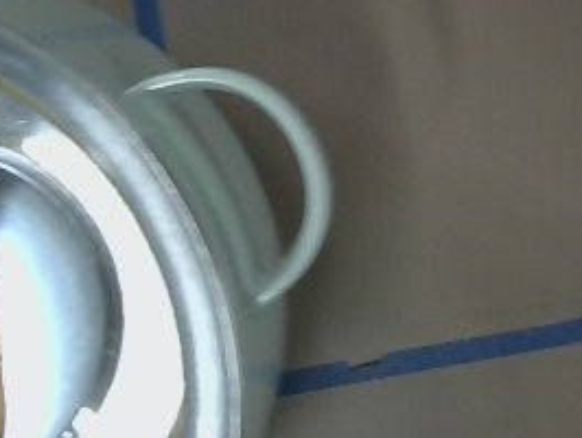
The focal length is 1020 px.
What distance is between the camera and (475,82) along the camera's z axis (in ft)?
1.290

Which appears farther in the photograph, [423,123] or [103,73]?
[423,123]

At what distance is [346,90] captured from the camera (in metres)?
0.396

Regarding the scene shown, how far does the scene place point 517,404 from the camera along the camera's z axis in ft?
1.364

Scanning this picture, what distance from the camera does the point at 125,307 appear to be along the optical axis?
0.372 m

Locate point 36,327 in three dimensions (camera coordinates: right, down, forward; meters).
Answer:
(-0.092, 0.039, 0.377)

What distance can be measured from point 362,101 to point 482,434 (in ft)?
0.470

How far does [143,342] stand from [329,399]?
88 millimetres

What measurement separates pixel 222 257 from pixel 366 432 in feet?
0.539

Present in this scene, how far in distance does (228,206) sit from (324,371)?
0.458 feet

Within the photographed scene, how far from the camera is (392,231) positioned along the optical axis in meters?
0.405

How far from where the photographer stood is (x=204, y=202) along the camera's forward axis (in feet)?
0.931

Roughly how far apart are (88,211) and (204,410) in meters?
0.110

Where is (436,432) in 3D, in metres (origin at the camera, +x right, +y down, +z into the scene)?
(0.059, 0.086, 0.419)

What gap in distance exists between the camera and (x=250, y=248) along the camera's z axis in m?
0.303

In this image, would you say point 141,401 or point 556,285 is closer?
point 141,401

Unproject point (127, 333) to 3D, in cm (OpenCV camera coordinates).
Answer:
(-5.8, 4.1, 37.3)

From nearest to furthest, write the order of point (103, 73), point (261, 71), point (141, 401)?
1. point (103, 73)
2. point (141, 401)
3. point (261, 71)

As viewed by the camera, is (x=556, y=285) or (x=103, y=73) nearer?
(x=103, y=73)

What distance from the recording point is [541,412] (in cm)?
41.6

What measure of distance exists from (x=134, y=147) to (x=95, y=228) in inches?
4.19

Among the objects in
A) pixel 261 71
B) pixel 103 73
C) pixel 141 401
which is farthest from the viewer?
pixel 261 71

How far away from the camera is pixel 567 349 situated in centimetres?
41.1
